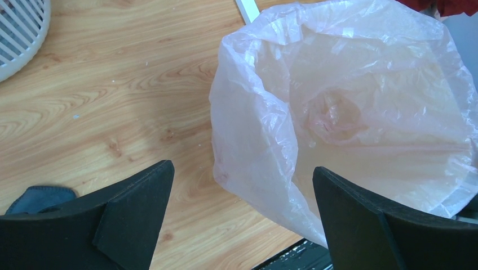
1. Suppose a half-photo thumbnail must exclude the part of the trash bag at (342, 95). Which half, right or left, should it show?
left
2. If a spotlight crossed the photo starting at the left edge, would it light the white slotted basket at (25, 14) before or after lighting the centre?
before
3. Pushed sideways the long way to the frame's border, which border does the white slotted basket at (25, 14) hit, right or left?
right
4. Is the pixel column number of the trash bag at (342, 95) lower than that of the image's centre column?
no
